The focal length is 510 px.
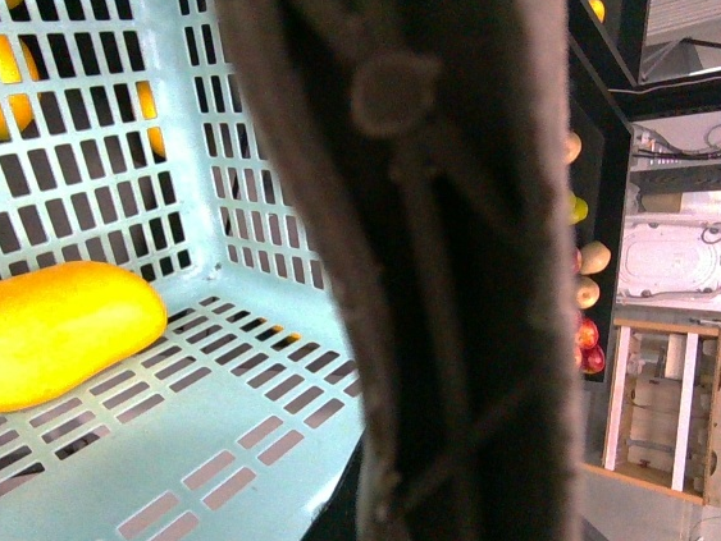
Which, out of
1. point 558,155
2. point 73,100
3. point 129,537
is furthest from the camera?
point 73,100

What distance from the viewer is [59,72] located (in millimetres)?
276

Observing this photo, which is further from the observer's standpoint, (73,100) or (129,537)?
(73,100)

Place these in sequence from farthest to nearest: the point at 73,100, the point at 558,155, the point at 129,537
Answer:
the point at 73,100, the point at 129,537, the point at 558,155

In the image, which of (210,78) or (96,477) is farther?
(210,78)

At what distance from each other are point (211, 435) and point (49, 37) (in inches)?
8.77

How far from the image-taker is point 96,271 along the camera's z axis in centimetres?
27.3

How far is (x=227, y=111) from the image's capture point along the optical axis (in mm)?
310

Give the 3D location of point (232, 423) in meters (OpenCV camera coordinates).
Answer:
(-0.063, 0.075, 0.248)

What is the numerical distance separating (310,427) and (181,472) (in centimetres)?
6.1

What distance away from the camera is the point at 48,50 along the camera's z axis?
0.262m

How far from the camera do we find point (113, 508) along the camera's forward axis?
0.682 feet

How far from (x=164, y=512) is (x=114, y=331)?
103 mm

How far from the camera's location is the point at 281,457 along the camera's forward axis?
0.750 feet

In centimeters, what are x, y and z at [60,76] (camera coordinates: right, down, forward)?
(-16.1, -10.5, 27.7)

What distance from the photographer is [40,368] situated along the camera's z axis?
0.241 meters

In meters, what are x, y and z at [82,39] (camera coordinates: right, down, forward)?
(-0.151, -0.126, 0.280)

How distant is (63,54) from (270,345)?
0.195 meters

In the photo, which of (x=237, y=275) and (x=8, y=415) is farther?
(x=237, y=275)

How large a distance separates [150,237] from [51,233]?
0.058 m

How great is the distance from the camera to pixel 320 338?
1.007 ft

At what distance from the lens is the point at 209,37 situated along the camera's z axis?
296mm

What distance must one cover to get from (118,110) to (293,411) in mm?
199
